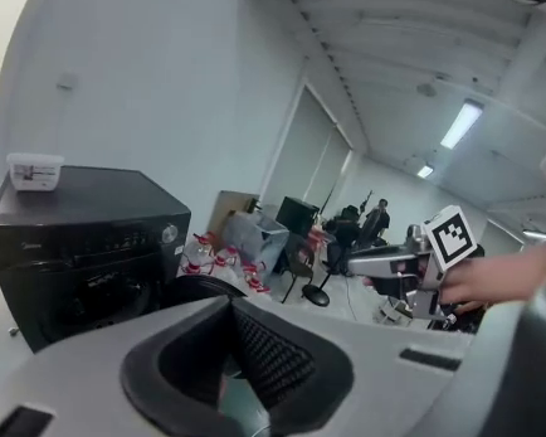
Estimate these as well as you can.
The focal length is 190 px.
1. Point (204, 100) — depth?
~115.9 cm
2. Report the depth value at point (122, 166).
~92.3 cm
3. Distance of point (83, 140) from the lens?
~66.8 cm
